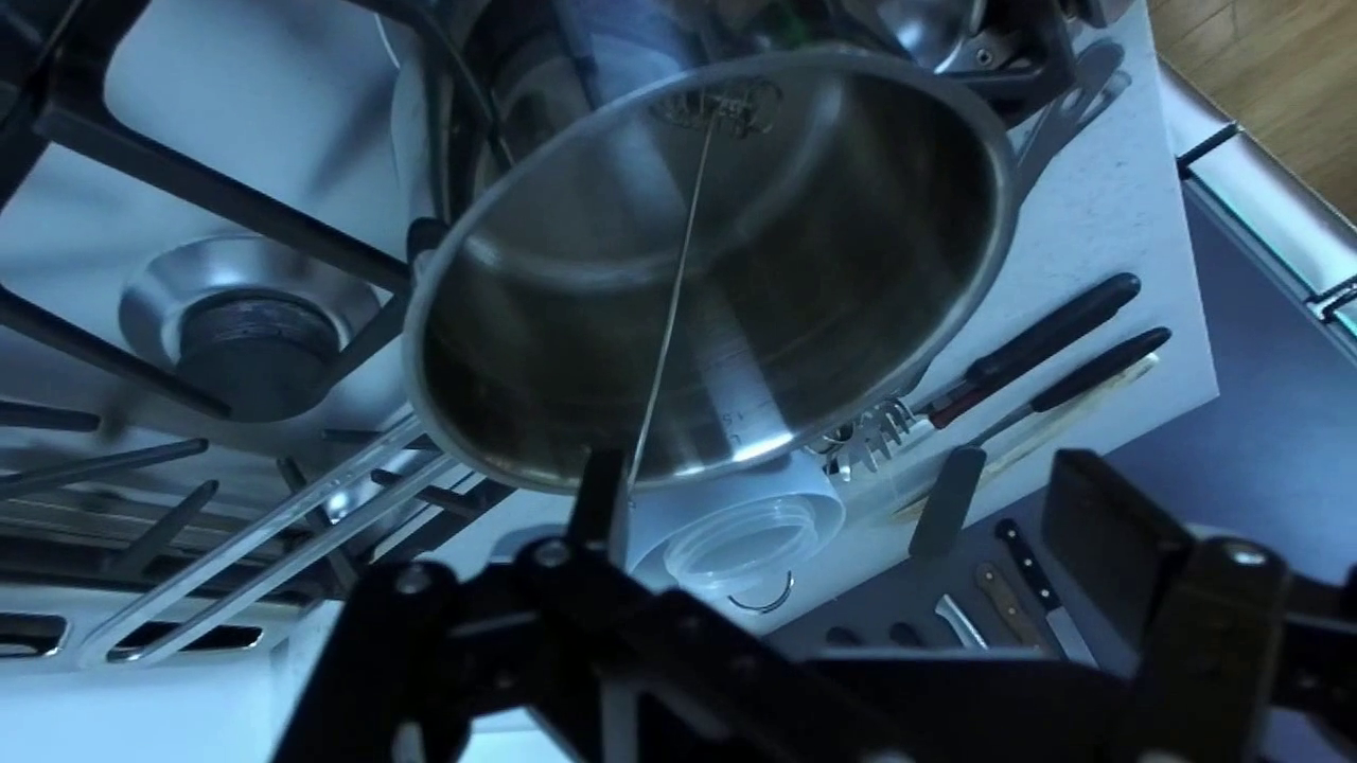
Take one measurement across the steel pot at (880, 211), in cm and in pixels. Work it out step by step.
Physical size ≈ 15.9 cm
Edge pixels: (422, 416), (1002, 126)
Size in the image = √((1002 - 422)² + (416 - 126)²) = 648 px
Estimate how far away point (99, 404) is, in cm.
32.1
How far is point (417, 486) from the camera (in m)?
0.426
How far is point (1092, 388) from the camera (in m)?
0.678
